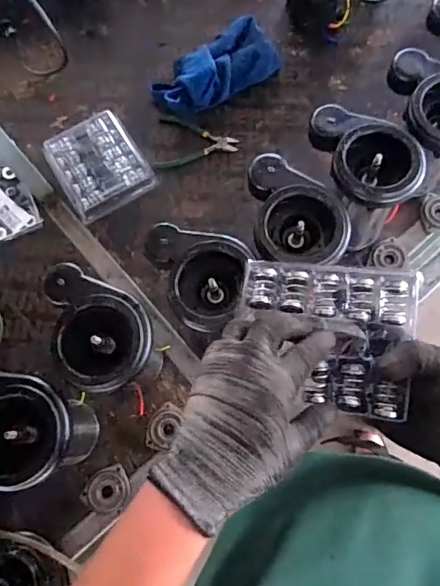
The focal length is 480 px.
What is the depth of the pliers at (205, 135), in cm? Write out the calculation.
Edges: (152, 165), (239, 140)
Real size across the line of sight ≈ 16.0 cm
Apparent size = √((239 - 152)² + (165 - 140)²) = 91 px
Distance = focal length · real size / apparent size = 480 · 16.0 / 91 = 84.4 cm
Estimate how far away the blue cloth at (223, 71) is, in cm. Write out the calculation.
Edges: (163, 109), (268, 38)
Real size across the line of sight ≈ 23.0 cm
Apparent size = √((268 - 163)² + (109 - 38)²) = 127 px
Distance = focal length · real size / apparent size = 480 · 23.0 / 127 = 86.9 cm
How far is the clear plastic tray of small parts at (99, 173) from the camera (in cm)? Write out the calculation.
Edges: (78, 123), (123, 205)
Real size across the line of sight ≈ 16.4 cm
Apparent size = √((123 - 78)² + (205 - 123)²) = 94 px
Distance = focal length · real size / apparent size = 480 · 16.4 / 94 = 83.7 cm
